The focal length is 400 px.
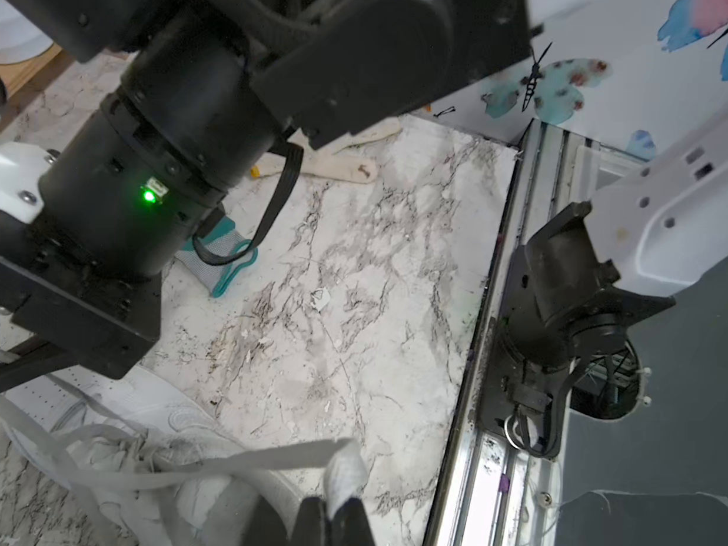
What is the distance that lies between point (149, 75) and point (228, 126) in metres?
0.028

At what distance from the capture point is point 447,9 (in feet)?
0.319

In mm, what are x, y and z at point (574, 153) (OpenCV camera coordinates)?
(270, -144, 553)

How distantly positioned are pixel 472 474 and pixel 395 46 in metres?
0.333

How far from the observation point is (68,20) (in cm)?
9.8

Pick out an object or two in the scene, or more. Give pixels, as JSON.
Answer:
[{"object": "teal glove", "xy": [219, 275]}]

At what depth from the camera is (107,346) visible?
151 millimetres

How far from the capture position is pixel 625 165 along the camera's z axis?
55.2 cm

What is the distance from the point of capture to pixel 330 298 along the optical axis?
1.331ft

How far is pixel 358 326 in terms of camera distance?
0.395 m

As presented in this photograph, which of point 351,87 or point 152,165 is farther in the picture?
point 152,165

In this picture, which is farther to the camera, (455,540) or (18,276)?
(455,540)

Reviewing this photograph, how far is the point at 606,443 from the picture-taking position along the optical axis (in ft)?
1.218

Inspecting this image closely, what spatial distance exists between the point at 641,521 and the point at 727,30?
0.454 metres

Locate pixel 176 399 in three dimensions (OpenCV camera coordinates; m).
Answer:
(-0.159, 0.101, 0.315)

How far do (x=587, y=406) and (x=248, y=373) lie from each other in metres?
0.314

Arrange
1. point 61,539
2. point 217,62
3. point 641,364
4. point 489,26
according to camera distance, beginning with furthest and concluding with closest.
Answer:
point 641,364
point 61,539
point 217,62
point 489,26

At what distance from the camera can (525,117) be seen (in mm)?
580
